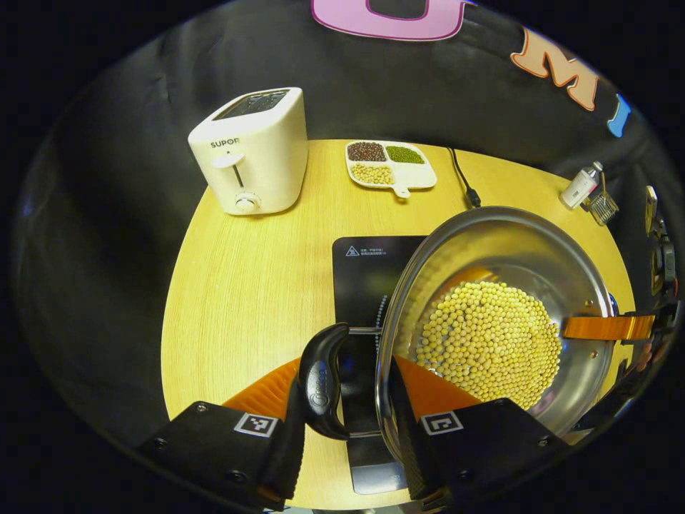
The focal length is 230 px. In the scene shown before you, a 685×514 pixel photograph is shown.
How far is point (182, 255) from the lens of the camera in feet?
0.944

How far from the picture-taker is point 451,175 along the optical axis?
384 mm

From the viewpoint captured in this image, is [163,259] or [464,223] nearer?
[464,223]

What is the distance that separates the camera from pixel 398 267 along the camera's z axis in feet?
0.749

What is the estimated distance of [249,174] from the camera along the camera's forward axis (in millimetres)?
243

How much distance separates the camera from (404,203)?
13.39 inches

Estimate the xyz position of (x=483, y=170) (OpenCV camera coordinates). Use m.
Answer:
(0.313, -0.222, 0.406)

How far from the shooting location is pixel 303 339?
0.774 feet

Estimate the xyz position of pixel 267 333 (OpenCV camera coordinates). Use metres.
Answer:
(-0.087, 0.098, 0.238)

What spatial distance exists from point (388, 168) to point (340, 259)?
236mm

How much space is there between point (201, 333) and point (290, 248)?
17.3 cm

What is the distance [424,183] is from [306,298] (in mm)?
286

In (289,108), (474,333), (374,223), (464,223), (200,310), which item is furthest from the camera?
(374,223)

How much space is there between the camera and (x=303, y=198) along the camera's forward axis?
339 mm

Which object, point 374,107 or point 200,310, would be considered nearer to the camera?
point 200,310

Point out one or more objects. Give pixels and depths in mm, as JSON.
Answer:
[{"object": "bean-filled pot", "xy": [499, 321], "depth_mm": 187}, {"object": "black handle", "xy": [320, 382], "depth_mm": 103}]

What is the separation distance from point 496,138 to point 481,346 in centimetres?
51.6

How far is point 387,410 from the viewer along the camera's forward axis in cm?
9.2
